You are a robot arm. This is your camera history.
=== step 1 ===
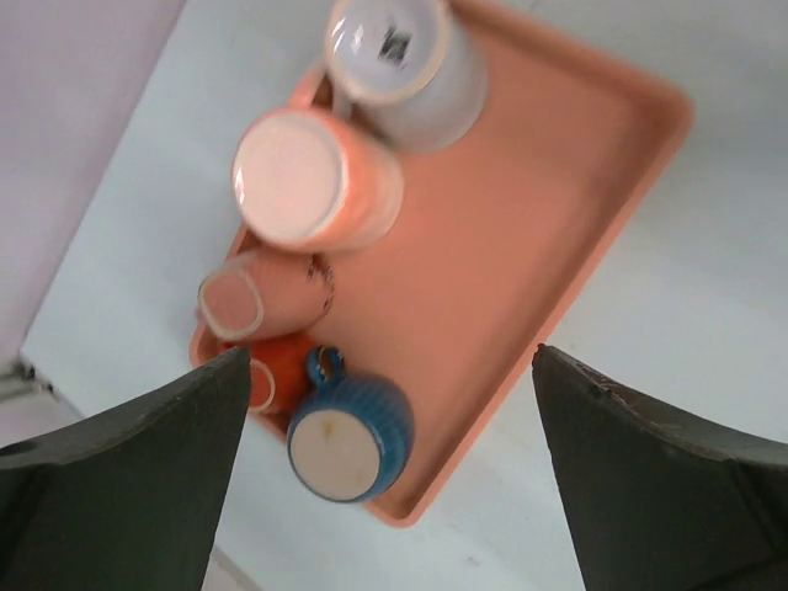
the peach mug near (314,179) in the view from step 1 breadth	8 centimeters
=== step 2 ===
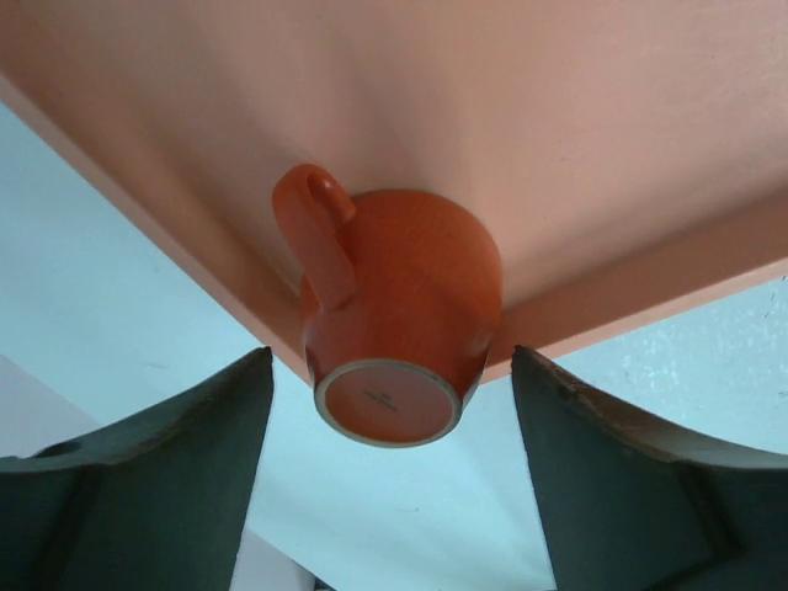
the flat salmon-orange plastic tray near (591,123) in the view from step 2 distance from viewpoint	13 centimeters
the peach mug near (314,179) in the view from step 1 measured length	11 centimeters
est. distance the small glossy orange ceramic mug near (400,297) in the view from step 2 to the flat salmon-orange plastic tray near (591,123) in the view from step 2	7 centimeters
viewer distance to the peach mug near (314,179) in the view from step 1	26 centimeters
